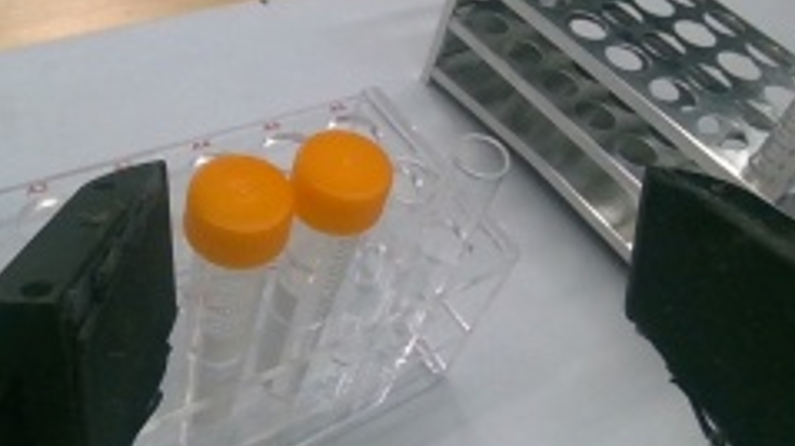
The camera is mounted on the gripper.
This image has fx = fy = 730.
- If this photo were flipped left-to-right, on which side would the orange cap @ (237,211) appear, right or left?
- right
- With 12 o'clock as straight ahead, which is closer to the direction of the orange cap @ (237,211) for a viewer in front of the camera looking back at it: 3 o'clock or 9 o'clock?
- 3 o'clock
